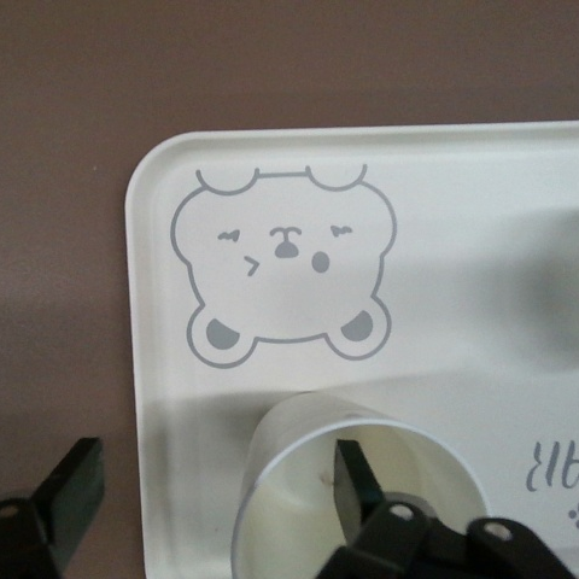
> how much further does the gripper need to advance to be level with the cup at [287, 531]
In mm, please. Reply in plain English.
Close to 38 mm.
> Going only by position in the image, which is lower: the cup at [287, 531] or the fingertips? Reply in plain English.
In the image, the cup at [287, 531] appears lower than the fingertips.
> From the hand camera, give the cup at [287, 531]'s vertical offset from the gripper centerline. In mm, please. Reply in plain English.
Shift 46 mm down to line up.
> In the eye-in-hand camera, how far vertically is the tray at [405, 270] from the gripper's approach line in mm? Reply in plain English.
I'd say 68 mm up.
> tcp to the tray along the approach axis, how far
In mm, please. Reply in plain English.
Roughly 60 mm ahead of the tips.
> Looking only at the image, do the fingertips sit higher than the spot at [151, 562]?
Yes.
